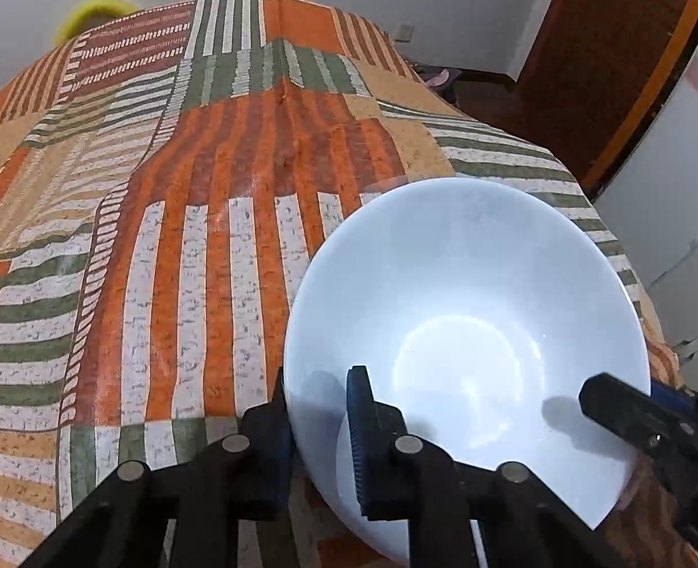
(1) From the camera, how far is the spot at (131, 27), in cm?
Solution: 33.8 cm
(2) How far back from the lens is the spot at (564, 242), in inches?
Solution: 5.2 in
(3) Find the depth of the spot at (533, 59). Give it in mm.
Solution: 1478 mm
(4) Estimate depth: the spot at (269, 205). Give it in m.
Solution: 0.169 m
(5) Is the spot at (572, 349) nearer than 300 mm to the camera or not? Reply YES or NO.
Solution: YES
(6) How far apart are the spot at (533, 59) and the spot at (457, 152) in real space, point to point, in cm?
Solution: 199.8 cm
